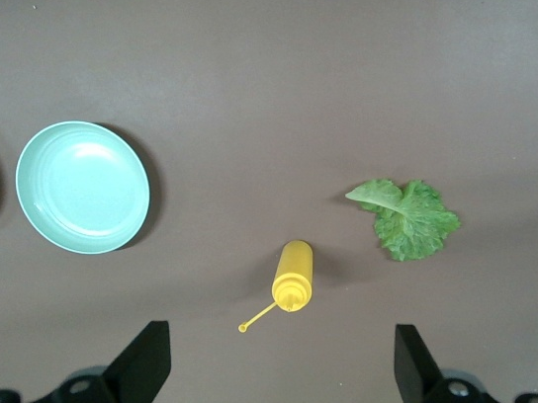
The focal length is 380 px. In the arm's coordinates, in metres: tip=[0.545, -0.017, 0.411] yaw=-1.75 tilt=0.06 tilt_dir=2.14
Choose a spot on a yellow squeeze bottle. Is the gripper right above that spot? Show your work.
Yellow squeeze bottle: pixel (292, 290)
Going straight down, the gripper lands at: (313, 189)
Gap right in the image: about -0.022 m
Gap up in the image: about -0.094 m
Image right, in the arm's axes = (cos(yaw), sin(yaw)) = (cos(-1.75), sin(-1.75)) = (-0.178, -0.984)
Image up, in the arm's axes = (-sin(yaw), cos(yaw)) = (0.984, -0.178)
Move = gap right * image right + gap up * image up = -0.022 * (-0.178, -0.984) + (-0.094) * (0.984, -0.178) = (-0.089, 0.038) m
New position = tip + move = (0.545, -0.017) + (-0.089, 0.038) = (0.456, 0.021) m
Length of the move = sqrt((-0.089)^2 + 0.038^2) = 0.097 m
Lined up (within 0.02 m)? 0.097 >= 0.02, so no
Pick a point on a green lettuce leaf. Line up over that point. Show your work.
Green lettuce leaf: pixel (412, 221)
Going straight down, the gripper lands at: (313, 189)
Gap right in the image: about 0.144 m
Gap up in the image: about -0.045 m
Image right, in the arm's axes = (cos(yaw), sin(yaw)) = (cos(-1.75), sin(-1.75)) = (-0.178, -0.984)
Image up, in the arm's axes = (-sin(yaw), cos(yaw)) = (0.984, -0.178)
Move = gap right * image right + gap up * image up = 0.144 * (-0.178, -0.984) + (-0.045) * (0.984, -0.178) = (-0.070, -0.134) m
New position = tip + move = (0.545, -0.017) + (-0.070, -0.134) = (0.475, -0.151) m
Length of the move = sqrt((-0.070)^2 + (-0.134)^2) = 0.151 m
Lined up before the move (within 0.02 m)? 0.151 >= 0.02, so no
